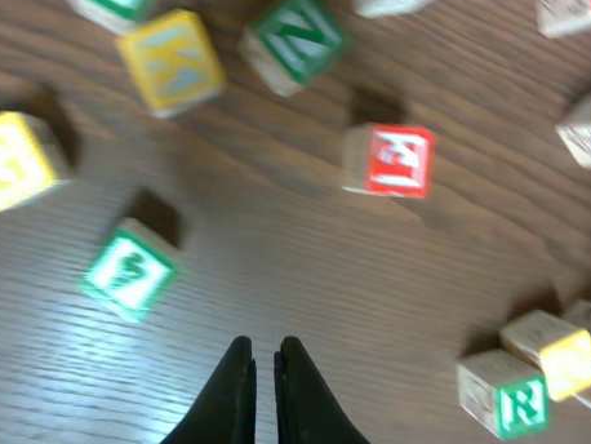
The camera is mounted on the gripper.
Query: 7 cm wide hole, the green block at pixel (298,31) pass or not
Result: yes
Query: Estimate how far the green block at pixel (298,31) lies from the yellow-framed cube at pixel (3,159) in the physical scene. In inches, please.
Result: Roughly 5 in.
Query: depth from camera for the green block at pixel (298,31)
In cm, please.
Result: Looks like 17 cm.
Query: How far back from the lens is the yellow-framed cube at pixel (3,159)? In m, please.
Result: Estimated at 0.15 m.
